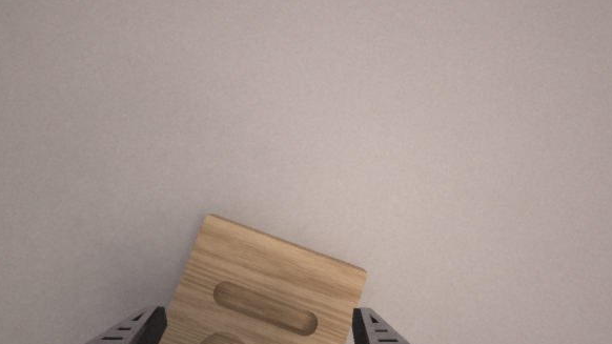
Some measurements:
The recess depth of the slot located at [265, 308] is 0.9 centimetres.
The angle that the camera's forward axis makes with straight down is 6 degrees.
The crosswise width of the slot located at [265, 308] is 1.4 centimetres.
